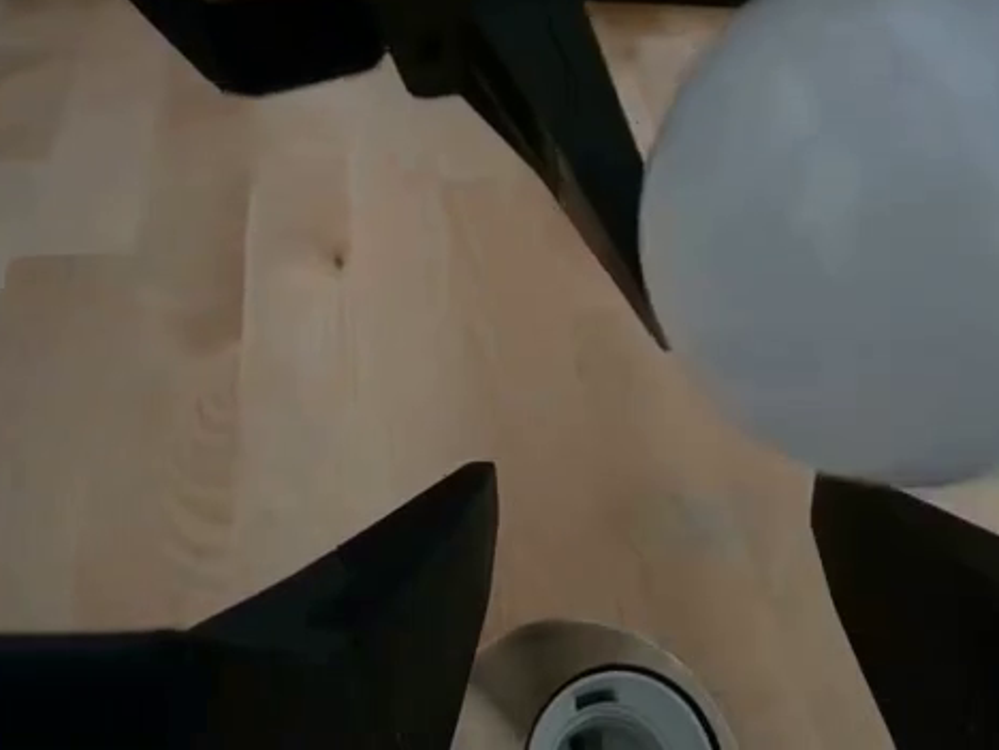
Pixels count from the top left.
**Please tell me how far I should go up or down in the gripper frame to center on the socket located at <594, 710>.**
Move 0.059 m down.

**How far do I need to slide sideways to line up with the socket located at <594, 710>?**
Looks like 0.009 m to the left.

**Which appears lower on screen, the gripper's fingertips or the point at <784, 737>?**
In the picture, the point at <784, 737> appears lower than the gripper's fingertips.

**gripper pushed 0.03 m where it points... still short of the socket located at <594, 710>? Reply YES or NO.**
NO.

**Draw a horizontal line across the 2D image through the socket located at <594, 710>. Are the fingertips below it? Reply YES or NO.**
NO.

